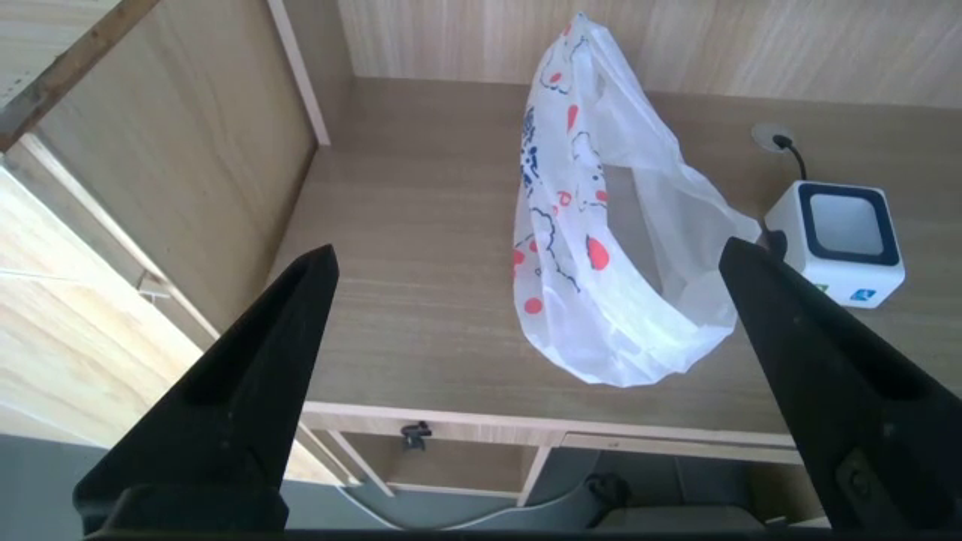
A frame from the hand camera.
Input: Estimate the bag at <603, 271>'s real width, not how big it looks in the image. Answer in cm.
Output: 27.1
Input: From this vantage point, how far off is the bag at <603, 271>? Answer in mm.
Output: 389
